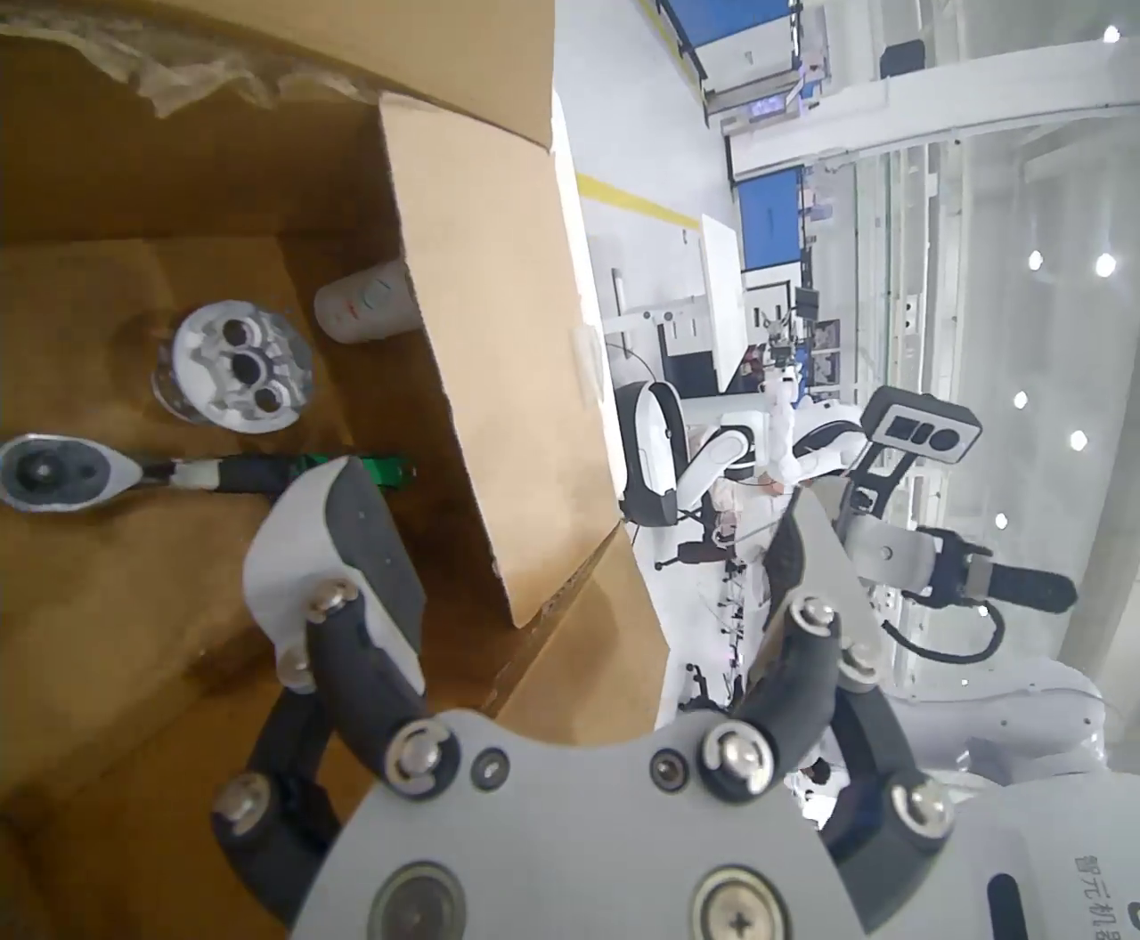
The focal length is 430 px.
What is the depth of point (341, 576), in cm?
7.9
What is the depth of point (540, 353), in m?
0.222
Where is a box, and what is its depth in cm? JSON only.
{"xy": [136, 667], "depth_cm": 18.4}
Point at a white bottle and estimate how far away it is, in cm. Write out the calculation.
Pixel: (366, 304)
Endpoints: (354, 274), (374, 338)
Size in pixels = √((374 − 354)² + (338 − 274)²) = 67 px
Actual size ≈ 3.6 cm
Depth = focal length × actual size / size in pixels = 430 × 3.6 / 67 = 23.1 cm
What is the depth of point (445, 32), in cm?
14.3
